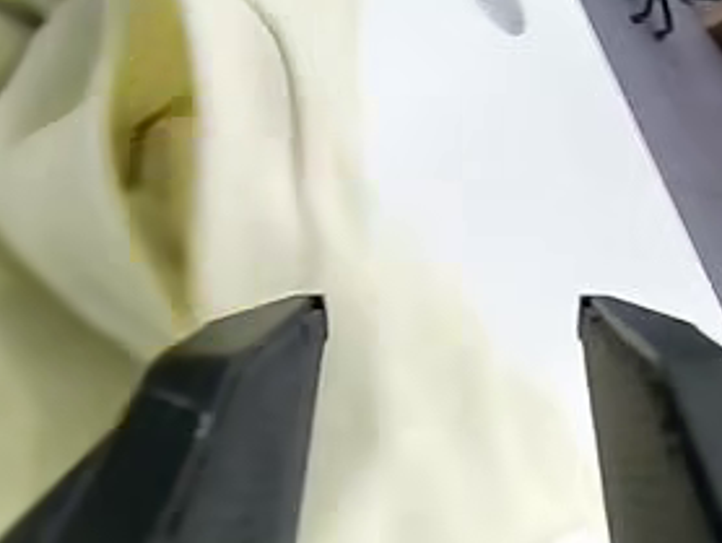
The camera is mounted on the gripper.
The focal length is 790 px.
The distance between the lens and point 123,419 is 7.1cm.
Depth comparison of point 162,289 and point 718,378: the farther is point 162,289.
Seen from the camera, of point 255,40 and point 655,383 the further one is point 255,40.
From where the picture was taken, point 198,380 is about 7.5cm away.
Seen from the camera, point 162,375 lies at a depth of 7.6cm.
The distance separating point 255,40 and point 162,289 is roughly 5.4cm.
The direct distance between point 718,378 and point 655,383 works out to 0.6cm.
